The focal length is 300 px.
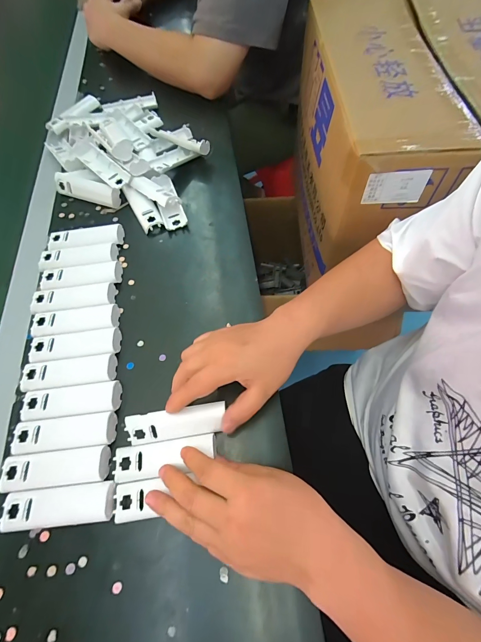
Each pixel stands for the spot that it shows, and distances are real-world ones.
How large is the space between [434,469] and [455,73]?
0.556 m

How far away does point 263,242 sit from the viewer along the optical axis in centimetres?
113.6

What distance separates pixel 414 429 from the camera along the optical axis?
334 mm

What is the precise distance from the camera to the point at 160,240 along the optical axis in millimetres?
464

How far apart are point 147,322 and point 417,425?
347 millimetres

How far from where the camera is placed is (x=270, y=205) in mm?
963

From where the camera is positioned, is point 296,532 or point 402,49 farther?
point 402,49

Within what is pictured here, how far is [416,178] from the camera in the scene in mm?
378

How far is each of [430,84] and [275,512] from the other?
1.933 ft

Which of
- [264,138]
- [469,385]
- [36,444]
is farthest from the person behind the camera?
[264,138]

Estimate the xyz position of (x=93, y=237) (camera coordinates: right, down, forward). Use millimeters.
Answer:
(-211, -121, 450)

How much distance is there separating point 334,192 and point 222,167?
0.226 m

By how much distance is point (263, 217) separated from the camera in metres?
1.016

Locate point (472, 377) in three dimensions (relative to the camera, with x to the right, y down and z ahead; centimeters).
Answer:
(21.6, 5.2, 27.1)

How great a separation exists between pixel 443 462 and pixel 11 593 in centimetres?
42.8

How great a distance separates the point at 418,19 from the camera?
502 millimetres

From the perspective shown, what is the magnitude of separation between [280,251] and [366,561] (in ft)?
3.439

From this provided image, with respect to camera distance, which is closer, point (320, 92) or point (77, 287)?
point (77, 287)

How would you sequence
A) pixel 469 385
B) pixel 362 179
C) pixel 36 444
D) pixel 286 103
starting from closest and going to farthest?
pixel 469 385 → pixel 36 444 → pixel 362 179 → pixel 286 103

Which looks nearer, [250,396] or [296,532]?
[296,532]

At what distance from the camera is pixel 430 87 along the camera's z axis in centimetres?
42.1

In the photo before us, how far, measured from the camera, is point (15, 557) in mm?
302

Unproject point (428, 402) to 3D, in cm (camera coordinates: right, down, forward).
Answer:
(20.8, 8.9, 32.6)
